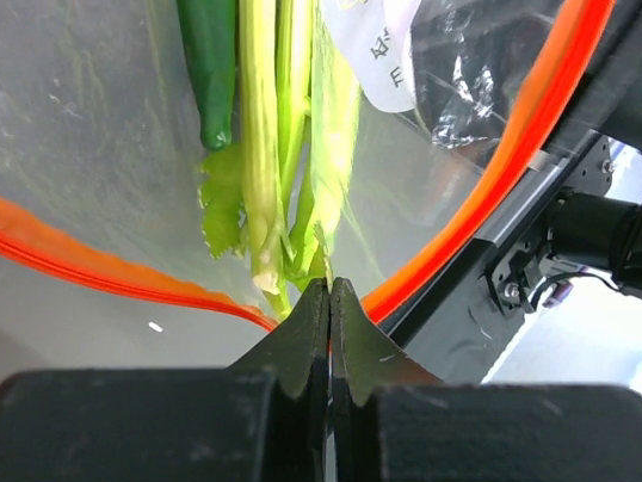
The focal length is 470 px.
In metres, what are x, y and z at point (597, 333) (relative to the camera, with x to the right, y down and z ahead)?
(0.352, 0.118, 0.588)

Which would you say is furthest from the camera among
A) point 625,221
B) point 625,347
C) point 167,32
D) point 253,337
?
point 625,347

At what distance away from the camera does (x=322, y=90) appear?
7.40 inches

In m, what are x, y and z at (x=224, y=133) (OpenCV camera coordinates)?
(-0.041, -0.047, 0.200)

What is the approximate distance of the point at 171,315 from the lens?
0.229 m

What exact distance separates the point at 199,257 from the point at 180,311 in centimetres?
2.9

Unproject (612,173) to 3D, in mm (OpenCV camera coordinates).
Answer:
(300, -69, 469)

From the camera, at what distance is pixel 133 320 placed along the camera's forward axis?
218 mm

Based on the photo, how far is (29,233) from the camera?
18.0 cm

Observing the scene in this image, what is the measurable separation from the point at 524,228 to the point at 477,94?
23.4 cm

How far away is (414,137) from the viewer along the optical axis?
28.2 cm

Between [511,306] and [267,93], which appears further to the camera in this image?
[511,306]

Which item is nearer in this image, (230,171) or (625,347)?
(230,171)

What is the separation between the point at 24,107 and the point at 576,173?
42.6 cm

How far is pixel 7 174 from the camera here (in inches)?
6.77

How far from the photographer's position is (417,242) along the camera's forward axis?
318 mm

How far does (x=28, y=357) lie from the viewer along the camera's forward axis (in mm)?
195

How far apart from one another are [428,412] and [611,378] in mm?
792

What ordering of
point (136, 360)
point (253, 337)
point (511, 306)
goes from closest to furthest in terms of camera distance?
point (136, 360)
point (253, 337)
point (511, 306)

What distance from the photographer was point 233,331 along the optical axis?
0.254m

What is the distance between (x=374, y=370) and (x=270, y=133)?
0.426ft

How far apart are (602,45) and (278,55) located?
0.390ft

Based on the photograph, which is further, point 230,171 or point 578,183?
point 578,183
